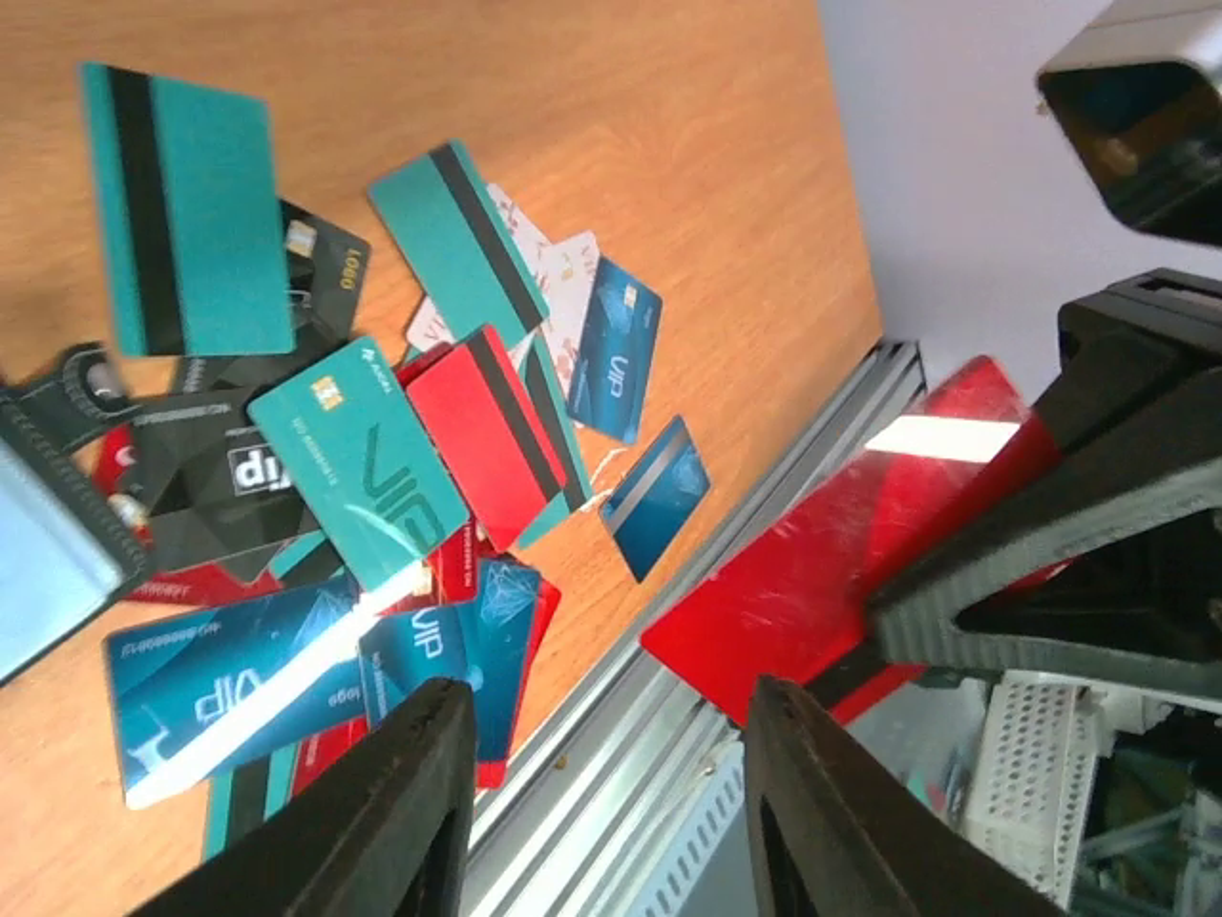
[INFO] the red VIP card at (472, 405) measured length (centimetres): 8.5
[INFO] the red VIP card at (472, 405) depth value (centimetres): 31.4
